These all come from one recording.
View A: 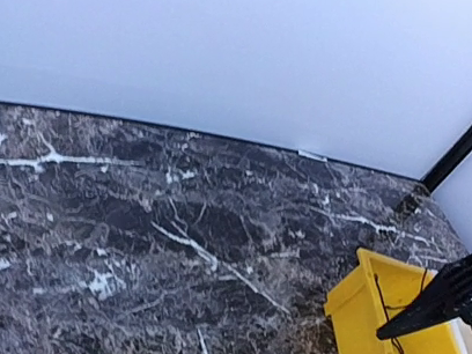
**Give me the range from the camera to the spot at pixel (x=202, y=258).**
39.4 centimetres

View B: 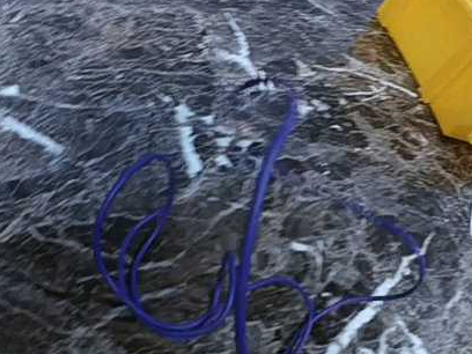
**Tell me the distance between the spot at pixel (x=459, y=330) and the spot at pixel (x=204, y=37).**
20.7 centimetres

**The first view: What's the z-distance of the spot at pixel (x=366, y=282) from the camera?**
36.4 centimetres

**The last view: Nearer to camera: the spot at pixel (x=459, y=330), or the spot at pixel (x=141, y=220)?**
the spot at pixel (x=141, y=220)

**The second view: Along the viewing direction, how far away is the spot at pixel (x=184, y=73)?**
19.2 centimetres

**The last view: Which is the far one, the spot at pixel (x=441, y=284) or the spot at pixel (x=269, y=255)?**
the spot at pixel (x=441, y=284)

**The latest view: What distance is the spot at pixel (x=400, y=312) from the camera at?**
15.9 centimetres

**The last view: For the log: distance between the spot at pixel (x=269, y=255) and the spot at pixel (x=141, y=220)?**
5.1 centimetres

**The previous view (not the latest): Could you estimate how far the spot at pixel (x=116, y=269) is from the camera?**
34.0 centimetres

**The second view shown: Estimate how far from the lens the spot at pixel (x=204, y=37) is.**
21.4 centimetres

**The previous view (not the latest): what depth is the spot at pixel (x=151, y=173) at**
45.6 centimetres

